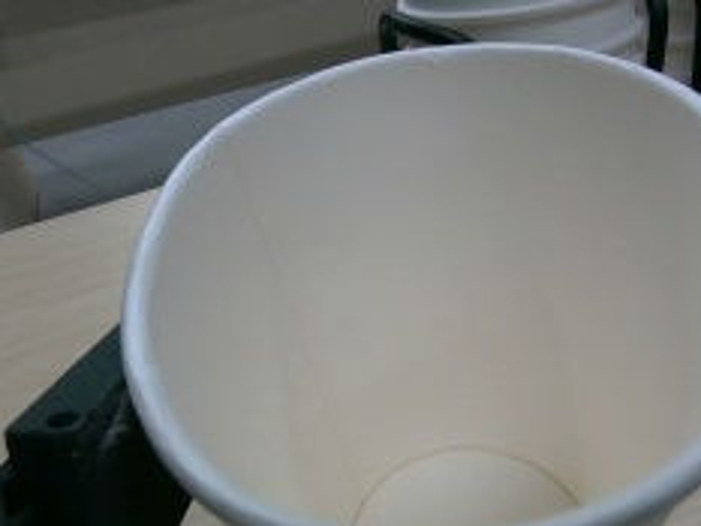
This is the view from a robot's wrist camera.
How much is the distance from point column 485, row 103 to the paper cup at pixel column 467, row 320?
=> About 0.047 meters.
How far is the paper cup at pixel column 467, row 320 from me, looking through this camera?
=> About 0.127 meters.
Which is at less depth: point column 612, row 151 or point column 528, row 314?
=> Point column 612, row 151.
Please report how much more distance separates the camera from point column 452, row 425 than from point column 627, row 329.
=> About 0.058 meters.
